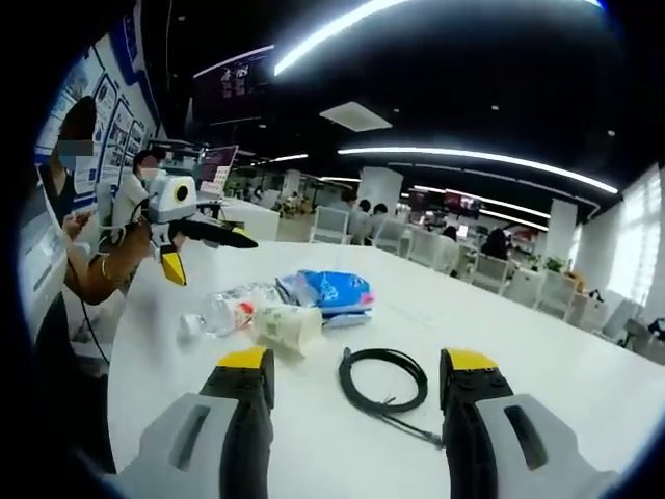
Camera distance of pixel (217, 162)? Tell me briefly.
About 81.6 cm.

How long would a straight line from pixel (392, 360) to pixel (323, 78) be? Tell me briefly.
Around 350.3 cm, point to point.

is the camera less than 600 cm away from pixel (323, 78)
Yes

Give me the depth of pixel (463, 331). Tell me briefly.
The depth is 46.3 cm.

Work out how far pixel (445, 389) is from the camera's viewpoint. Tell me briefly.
Depth: 7.9 cm.

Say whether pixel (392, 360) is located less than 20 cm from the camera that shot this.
No

